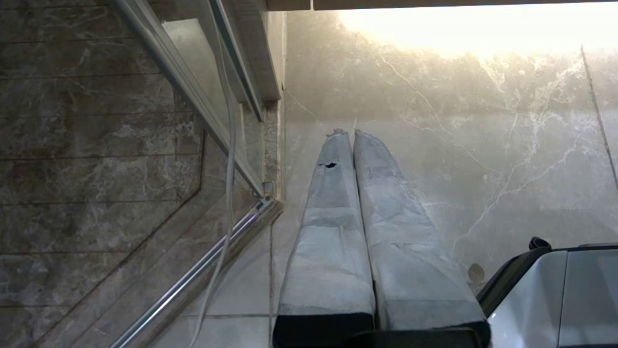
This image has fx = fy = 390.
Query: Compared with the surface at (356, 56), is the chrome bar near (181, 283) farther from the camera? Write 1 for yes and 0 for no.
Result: 0
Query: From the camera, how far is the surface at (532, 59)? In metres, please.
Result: 0.733 m
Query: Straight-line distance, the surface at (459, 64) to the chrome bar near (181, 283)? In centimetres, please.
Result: 62.3 cm
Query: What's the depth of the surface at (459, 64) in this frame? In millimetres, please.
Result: 736 mm
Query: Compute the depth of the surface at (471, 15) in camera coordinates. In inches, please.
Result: 30.1 in
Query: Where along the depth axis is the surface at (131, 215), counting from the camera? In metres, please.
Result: 0.632 m
